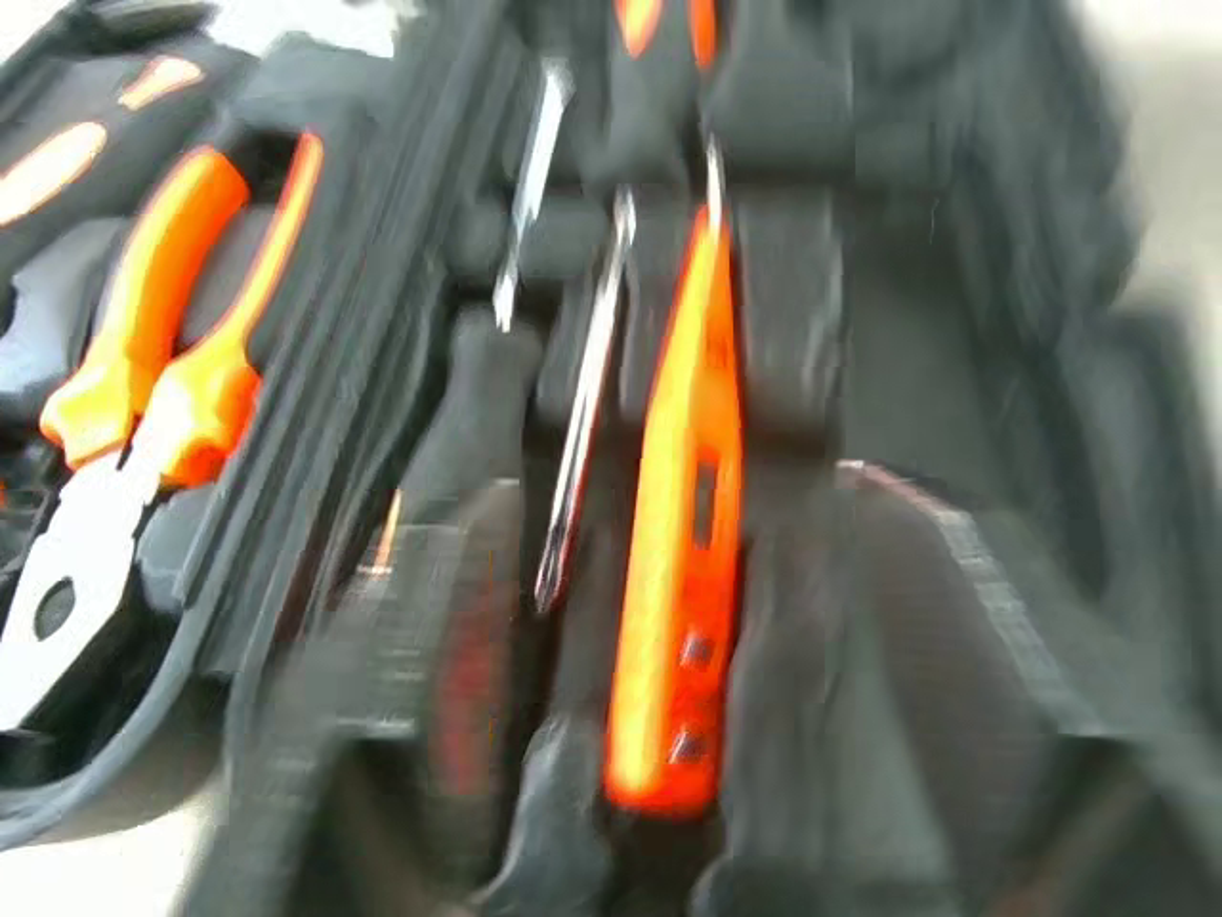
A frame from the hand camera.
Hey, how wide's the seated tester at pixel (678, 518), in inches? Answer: It measures about 0.7 inches.
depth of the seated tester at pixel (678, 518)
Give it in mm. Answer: Its depth is about 119 millimetres.
